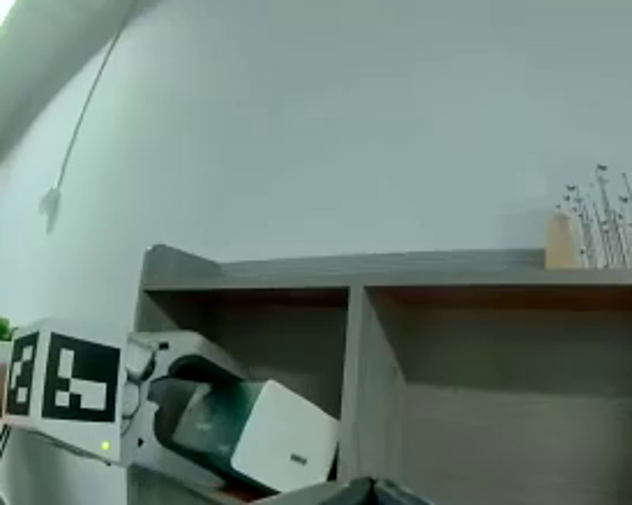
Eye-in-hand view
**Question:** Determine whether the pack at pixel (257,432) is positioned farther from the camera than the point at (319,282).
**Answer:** Nope

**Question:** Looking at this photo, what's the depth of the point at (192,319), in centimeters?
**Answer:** 49.9

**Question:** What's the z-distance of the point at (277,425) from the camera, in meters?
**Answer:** 0.249

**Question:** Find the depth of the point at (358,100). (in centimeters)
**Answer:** 51.5

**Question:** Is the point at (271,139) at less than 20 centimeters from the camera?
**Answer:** Nope

